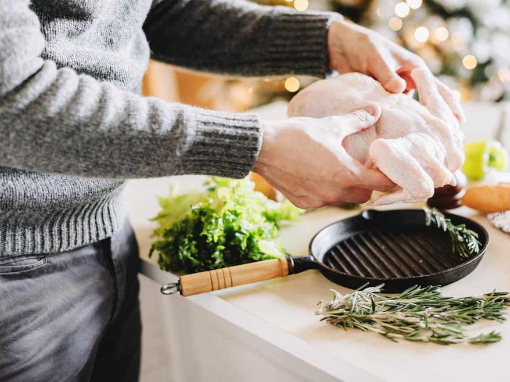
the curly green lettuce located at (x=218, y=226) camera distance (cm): 95.6
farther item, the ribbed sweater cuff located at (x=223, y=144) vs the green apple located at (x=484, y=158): green apple
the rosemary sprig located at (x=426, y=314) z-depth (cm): 81.4
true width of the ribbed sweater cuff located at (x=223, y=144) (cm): 8.4
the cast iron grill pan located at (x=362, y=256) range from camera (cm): 94.6
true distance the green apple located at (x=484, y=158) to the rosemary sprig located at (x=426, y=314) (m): 0.378
